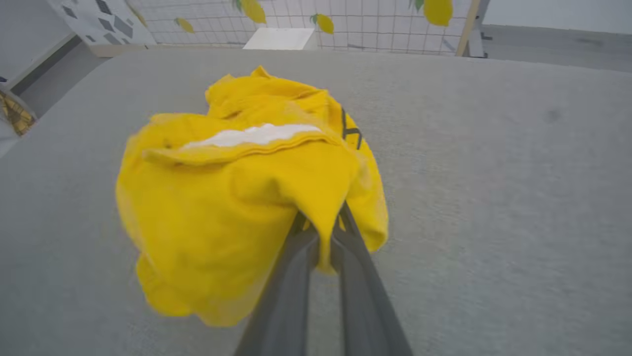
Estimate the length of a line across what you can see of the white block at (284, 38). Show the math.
True size ≈ 23.1 cm
Edges: (250, 38), (316, 39)
Size in pixels = √((316 - 250)² + (39 - 38)²) = 66 px
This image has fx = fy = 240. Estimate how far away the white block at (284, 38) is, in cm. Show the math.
Distance from the camera = focal length × true size / size in pixels = 240 × 23.1 / 66 = 84.0 cm
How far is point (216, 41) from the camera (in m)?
0.958
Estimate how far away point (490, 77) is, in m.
0.270
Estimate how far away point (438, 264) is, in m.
0.174
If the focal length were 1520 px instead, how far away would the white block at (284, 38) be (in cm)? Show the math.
Distance from the camera = focal length × true size / size in pixels = 1520 × 23.1 / 66 = 532.0 cm
